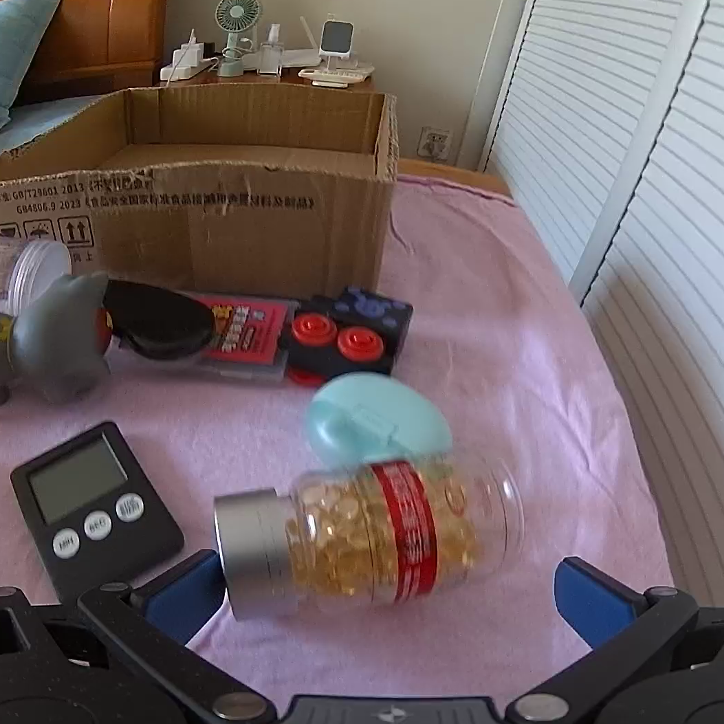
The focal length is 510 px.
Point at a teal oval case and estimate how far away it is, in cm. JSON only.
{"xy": [361, 419], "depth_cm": 19.7}
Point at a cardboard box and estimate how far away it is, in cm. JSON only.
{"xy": [262, 189], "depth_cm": 21.2}
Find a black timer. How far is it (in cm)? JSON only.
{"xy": [97, 518], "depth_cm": 16.2}
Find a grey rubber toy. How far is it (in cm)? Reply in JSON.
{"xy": [48, 350], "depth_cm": 17.8}
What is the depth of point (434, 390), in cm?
24.6
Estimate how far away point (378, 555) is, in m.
0.140
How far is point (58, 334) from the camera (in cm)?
18.0
